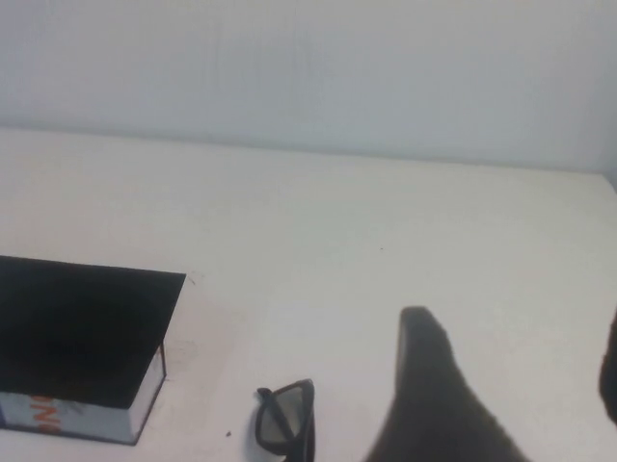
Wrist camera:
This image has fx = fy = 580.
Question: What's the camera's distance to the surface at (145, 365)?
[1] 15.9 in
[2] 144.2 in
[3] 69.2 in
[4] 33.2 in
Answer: [1] 15.9 in

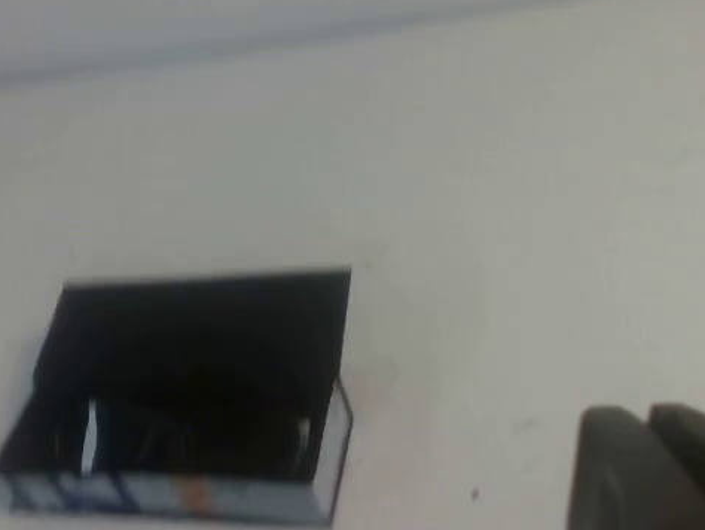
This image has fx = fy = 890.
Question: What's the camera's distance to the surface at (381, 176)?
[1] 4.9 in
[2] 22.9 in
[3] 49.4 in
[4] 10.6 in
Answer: [2] 22.9 in

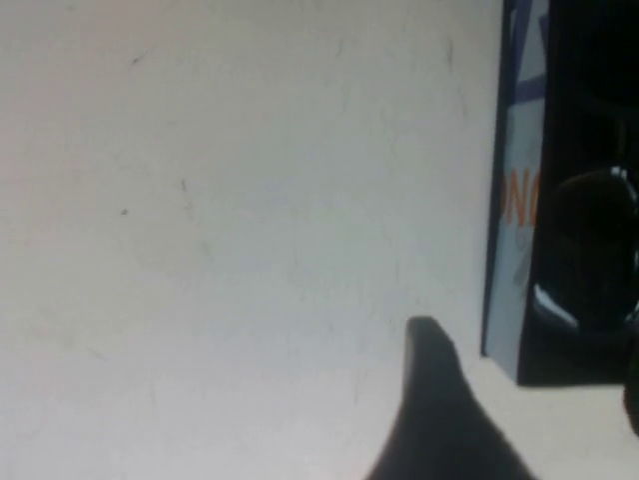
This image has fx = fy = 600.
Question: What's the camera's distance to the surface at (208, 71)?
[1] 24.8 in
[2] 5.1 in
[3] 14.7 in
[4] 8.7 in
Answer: [4] 8.7 in

